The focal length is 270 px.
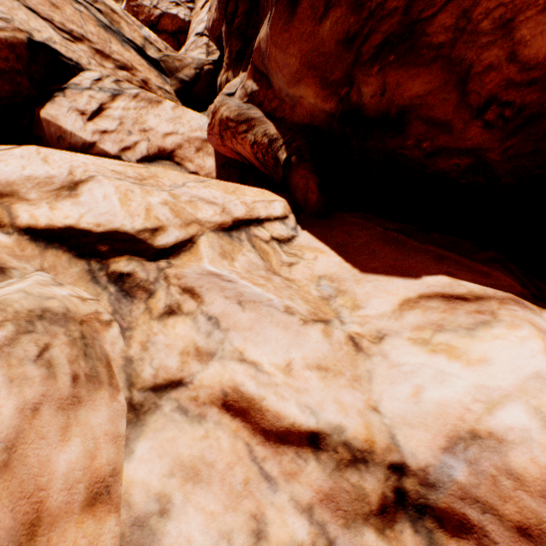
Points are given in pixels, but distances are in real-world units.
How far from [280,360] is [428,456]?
231 cm

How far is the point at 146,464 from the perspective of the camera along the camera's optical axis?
382cm

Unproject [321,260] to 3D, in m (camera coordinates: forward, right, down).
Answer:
(6.58, 1.16, -0.30)

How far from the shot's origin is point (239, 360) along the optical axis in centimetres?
472

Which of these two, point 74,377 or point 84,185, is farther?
point 84,185

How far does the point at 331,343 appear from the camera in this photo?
4.57 m

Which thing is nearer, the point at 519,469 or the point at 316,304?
the point at 519,469

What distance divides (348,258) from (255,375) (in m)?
3.35

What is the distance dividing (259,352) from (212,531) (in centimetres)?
230

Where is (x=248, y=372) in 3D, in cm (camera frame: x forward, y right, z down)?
(457, -41, 166)

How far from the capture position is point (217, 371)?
4.67 metres

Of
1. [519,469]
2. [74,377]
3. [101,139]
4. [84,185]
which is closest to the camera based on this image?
[519,469]

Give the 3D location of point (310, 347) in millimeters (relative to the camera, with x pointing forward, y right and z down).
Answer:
(4605, 640, 1259)

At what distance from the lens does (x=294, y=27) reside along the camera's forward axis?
6.52 meters

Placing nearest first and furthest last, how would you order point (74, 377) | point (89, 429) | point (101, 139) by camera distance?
point (89, 429) → point (74, 377) → point (101, 139)

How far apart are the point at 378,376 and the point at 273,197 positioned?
618 centimetres

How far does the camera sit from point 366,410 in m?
3.93

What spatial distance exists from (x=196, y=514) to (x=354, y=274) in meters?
4.71

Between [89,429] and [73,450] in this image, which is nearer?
[73,450]

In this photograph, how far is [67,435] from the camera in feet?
11.3

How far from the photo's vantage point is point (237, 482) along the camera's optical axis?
3.65 m

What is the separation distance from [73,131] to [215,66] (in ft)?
41.9

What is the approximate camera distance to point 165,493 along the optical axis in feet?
11.7
